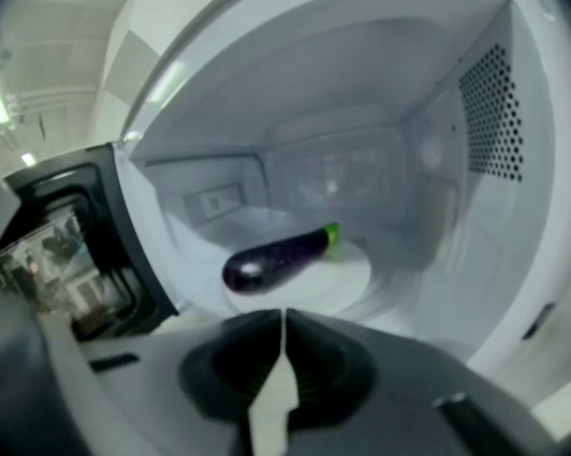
[request] Say the depth of point (x=407, y=194). Answer in a sentence.
[reply] It's 21.9 cm away.
[request] Which is further off, the white turntable plate at pixel (x=352, y=283) or point (x=242, y=194)? Answer in a sentence.
[reply] My answer is point (x=242, y=194).
[request] For this image, determine the depth of point (x=209, y=278). Tell me briefly.
[reply] 20.1 cm, roughly.
[request] which one closer to camera, point (x=289, y=130) or point (x=432, y=259)? Answer in a sentence.
[reply] Point (x=432, y=259) is in front.
